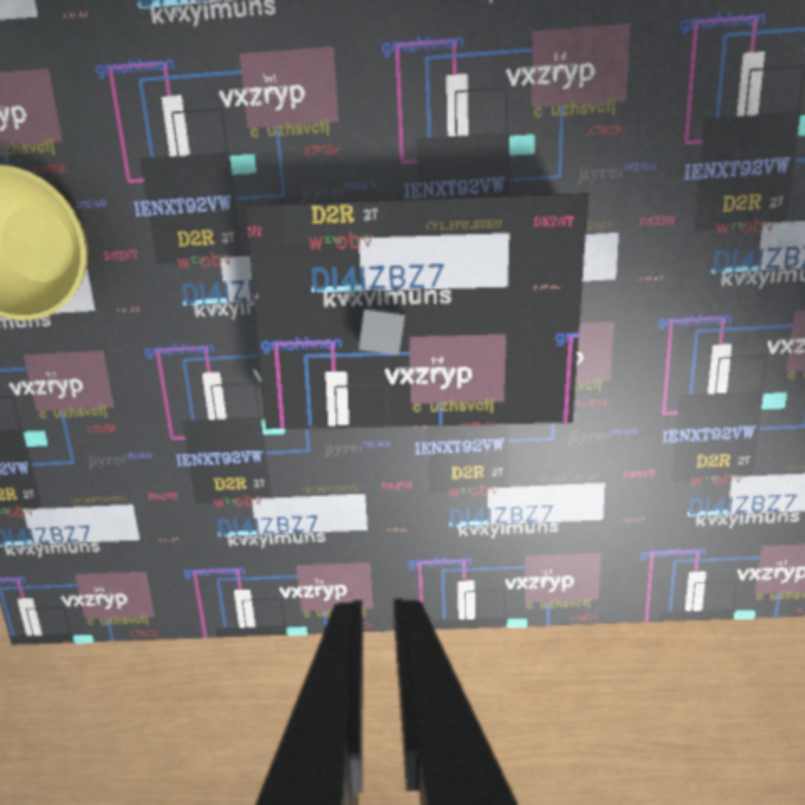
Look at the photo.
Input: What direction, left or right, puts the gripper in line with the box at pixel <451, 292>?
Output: right
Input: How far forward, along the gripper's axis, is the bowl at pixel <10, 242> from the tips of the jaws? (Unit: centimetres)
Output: 32.3
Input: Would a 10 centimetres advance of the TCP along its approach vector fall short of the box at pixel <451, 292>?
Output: yes
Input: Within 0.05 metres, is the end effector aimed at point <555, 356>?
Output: no
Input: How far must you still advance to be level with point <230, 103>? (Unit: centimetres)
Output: 32.1
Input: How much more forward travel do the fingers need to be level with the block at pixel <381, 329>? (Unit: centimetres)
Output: 23.8
